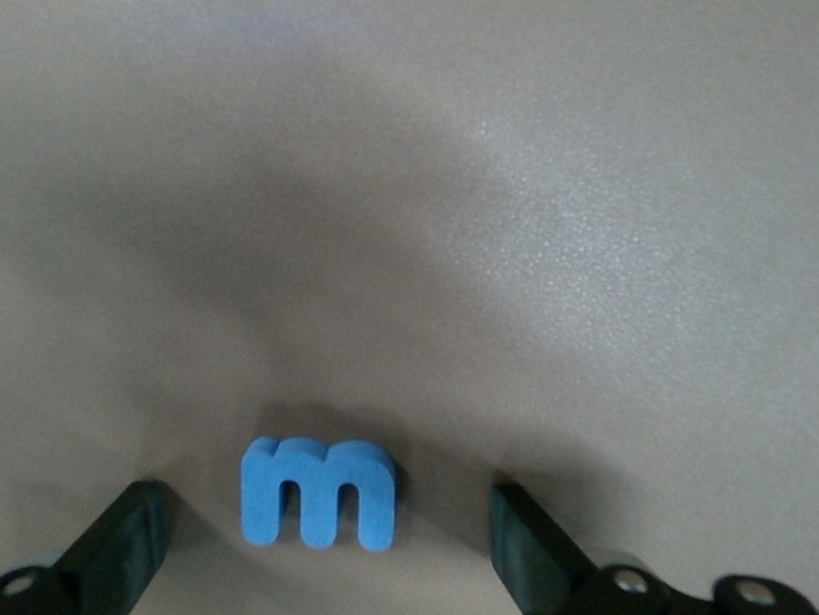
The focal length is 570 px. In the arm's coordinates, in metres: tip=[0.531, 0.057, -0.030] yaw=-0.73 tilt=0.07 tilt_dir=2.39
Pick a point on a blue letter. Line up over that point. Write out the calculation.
Blue letter: pixel (319, 469)
Going straight down, the gripper lands at: (333, 483)
Offset right in the picture ≈ 0.001 m
Offset up in the picture ≈ 0.020 m
Picture right, in the arm's axes = (cos(yaw), sin(yaw)) = (cos(-0.73), sin(-0.73)) = (0.745, -0.667)
Picture up, in the arm's axes = (-sin(yaw), cos(yaw)) = (0.667, 0.745)
Move = offset right × picture right + offset up × picture up = 0.001 × (0.745, -0.667) + 0.020 × (0.667, 0.745) = (0.014, 0.014) m
Target = tip + move = (0.531, 0.057) + (0.014, 0.014) = (0.545, 0.071) m
Distance to move = √(0.014² + 0.014²) = 0.01980 m
Lined up before the move (within 0.02 m)? 0.01980 < 0.02, so yes
